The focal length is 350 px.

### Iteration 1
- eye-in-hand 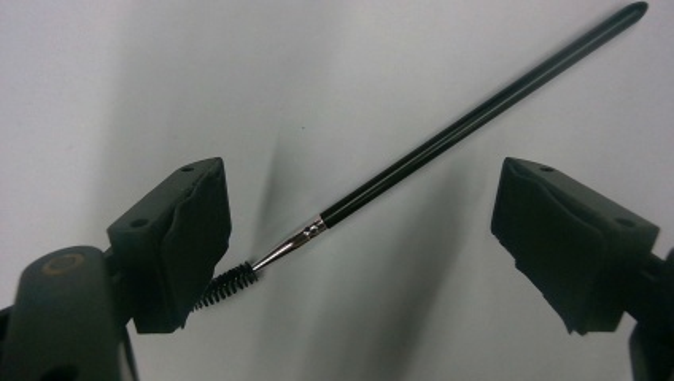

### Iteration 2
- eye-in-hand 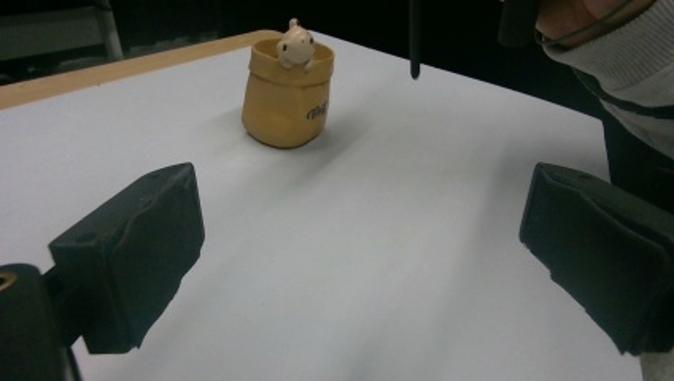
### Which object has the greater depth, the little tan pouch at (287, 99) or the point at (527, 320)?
little tan pouch at (287, 99)

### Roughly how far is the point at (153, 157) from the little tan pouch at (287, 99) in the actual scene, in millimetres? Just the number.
120

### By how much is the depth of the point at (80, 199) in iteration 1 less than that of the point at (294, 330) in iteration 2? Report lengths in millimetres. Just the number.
60

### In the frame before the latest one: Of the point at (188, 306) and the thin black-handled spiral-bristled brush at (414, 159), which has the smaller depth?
point at (188, 306)

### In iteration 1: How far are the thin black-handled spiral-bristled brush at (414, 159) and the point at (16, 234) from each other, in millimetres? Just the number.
145

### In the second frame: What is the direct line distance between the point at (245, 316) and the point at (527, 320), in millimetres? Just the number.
166

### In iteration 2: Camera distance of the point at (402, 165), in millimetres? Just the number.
327

